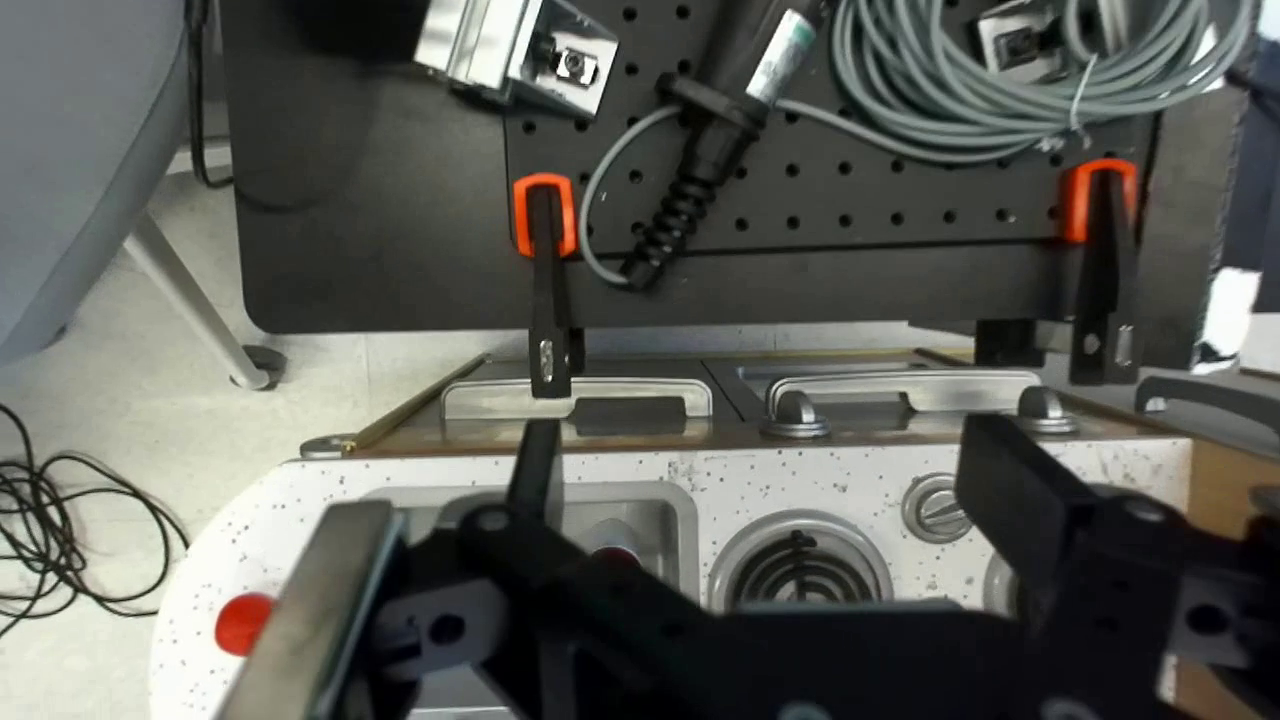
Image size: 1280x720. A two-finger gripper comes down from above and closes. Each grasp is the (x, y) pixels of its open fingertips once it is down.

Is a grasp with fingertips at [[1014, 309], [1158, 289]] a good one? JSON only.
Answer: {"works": true}

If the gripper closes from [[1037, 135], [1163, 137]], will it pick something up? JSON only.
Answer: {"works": false, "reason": "misses"}

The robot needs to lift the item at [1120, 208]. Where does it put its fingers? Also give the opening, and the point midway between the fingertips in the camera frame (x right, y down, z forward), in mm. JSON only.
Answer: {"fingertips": [[1028, 282], [1151, 282]], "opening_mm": 57, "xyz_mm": [213, -37, 348]}

